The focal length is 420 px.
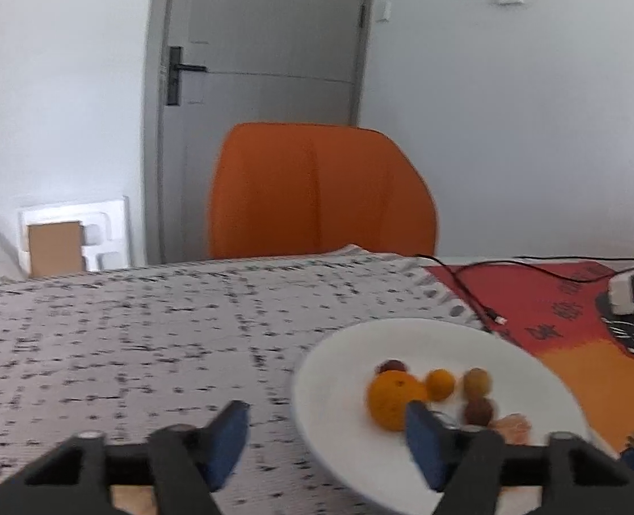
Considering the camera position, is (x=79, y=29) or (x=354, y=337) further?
(x=79, y=29)

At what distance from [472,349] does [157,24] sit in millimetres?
1569

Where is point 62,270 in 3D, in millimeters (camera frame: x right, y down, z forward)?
(-1012, 24, 1461)

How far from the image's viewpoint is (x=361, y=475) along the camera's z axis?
0.22 meters

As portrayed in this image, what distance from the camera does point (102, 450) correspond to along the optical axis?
79 mm

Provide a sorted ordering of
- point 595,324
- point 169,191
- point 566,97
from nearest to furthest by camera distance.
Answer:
point 595,324 → point 566,97 → point 169,191

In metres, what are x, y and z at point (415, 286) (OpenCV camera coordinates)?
(0.116, 0.033, 0.487)

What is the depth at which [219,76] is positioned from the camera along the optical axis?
1.50m

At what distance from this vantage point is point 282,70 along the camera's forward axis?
5.176 ft

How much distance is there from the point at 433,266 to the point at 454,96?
0.84m

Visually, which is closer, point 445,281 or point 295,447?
point 295,447

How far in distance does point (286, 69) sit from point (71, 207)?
1.00m

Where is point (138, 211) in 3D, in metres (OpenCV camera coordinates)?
(-0.708, -0.198, 1.579)

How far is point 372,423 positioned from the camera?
0.885 ft

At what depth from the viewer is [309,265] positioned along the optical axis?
0.52 m

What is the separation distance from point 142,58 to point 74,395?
58.28 inches

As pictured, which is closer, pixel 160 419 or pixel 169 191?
pixel 160 419

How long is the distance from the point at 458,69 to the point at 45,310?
1.22 m

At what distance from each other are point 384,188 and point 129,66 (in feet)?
3.75

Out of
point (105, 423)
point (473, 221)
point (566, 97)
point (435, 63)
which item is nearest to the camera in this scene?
point (105, 423)

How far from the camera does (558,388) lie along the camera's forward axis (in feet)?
0.89

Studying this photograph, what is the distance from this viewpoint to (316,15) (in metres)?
1.53

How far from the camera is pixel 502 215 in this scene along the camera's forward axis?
1.04 m
